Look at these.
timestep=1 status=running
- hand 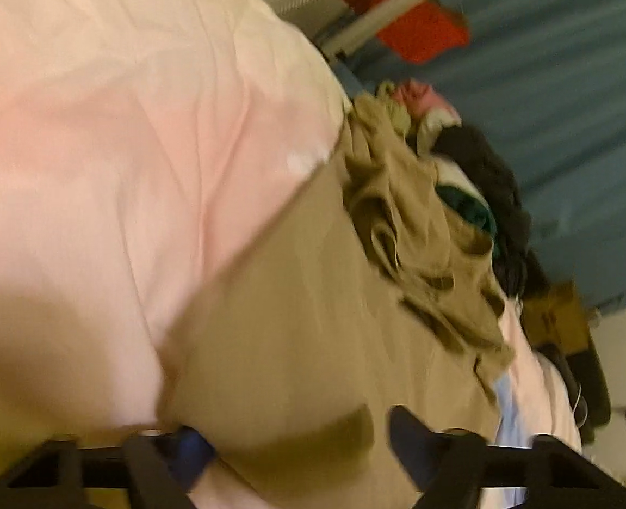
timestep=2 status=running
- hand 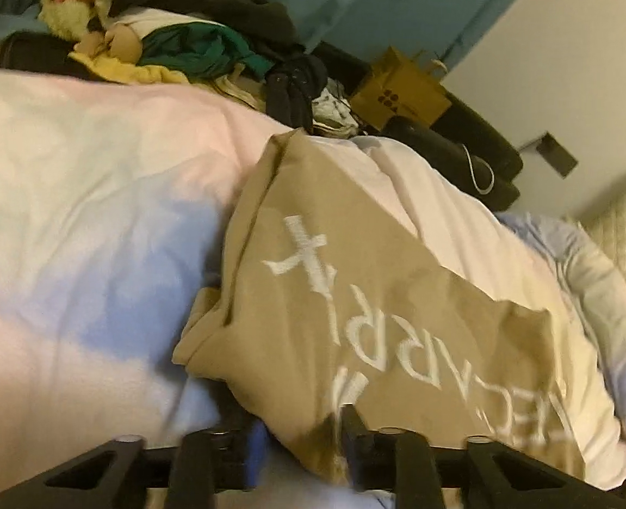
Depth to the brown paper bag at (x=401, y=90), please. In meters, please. 1.321
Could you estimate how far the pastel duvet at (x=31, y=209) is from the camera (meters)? 0.169
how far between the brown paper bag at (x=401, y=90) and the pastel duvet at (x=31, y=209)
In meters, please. 1.356
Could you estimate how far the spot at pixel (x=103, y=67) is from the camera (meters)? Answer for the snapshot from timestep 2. 0.694
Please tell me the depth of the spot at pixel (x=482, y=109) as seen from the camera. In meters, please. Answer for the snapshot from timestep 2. 1.426
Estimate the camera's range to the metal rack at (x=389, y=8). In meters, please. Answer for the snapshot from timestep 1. 0.804
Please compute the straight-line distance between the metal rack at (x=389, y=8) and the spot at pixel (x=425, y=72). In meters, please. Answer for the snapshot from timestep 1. 0.503
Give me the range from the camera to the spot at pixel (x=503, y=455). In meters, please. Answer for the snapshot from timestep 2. 0.080
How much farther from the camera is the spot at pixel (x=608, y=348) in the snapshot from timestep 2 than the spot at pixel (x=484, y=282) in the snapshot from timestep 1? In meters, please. 0.227
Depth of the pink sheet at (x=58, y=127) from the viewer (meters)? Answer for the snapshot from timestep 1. 0.127
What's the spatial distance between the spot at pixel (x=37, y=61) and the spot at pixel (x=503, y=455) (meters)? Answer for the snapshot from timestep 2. 0.956
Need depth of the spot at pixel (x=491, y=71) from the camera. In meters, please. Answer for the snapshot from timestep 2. 1.371
